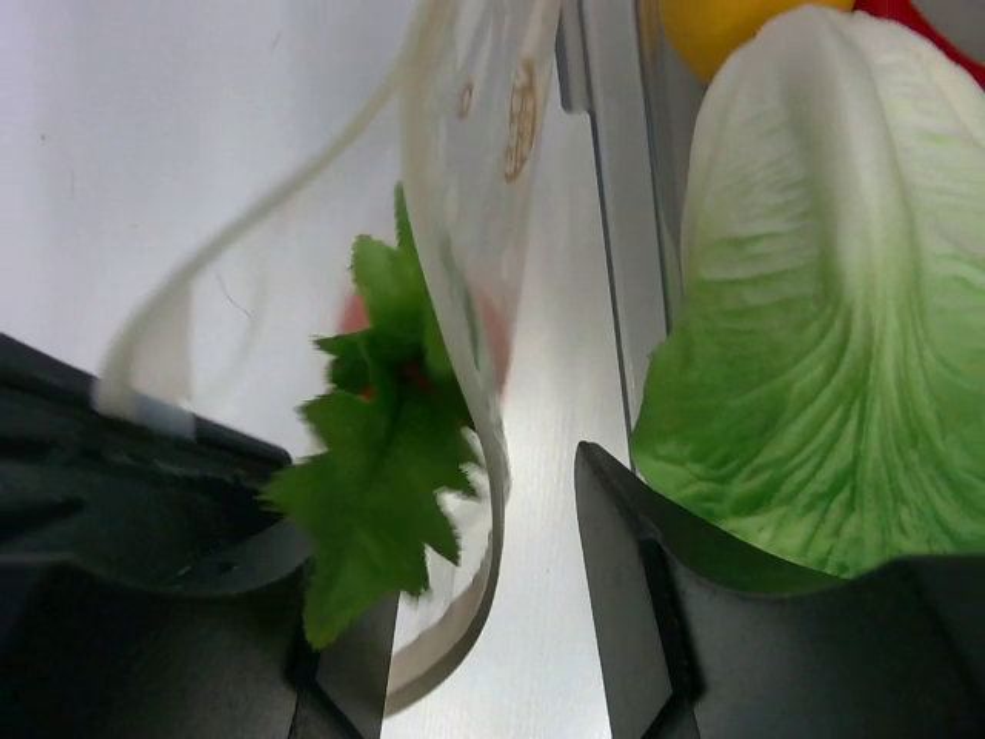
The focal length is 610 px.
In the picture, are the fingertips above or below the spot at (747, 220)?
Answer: In the picture, the fingertips are below the spot at (747, 220).
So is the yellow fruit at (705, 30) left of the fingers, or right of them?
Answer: Confirmed: right.
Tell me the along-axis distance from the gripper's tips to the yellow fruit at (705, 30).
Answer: 0.116 m forward.
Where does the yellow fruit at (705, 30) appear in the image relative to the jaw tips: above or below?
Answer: The yellow fruit at (705, 30) appears above the jaw tips in the image.
